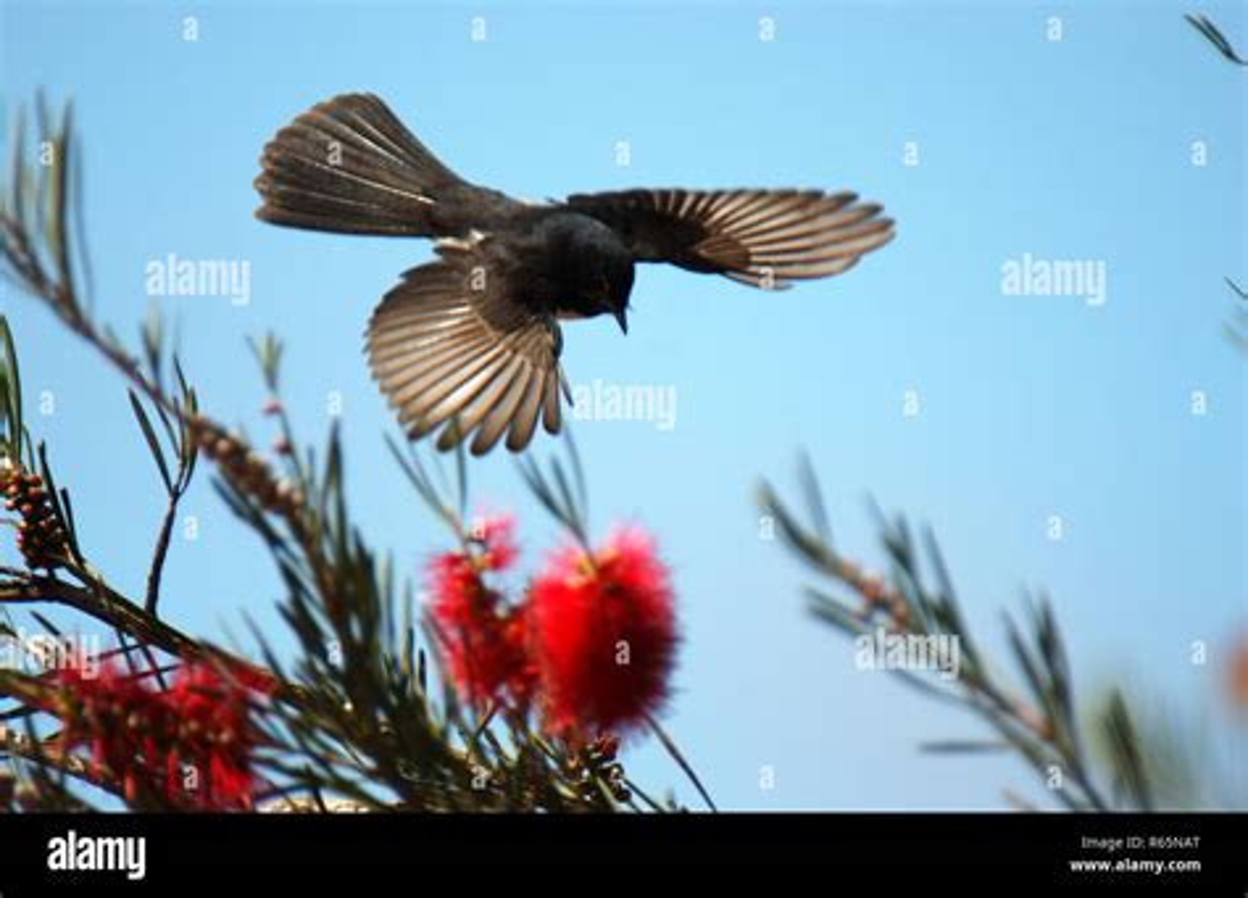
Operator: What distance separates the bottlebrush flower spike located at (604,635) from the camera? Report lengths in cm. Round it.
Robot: 83 centimeters.
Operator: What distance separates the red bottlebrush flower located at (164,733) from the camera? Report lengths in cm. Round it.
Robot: 82 centimeters.
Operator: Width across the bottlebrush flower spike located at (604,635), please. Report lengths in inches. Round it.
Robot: 2 inches.
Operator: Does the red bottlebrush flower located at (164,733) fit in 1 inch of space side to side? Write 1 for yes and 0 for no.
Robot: 0
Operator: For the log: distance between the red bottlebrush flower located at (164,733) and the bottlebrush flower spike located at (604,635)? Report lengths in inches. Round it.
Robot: 6 inches.
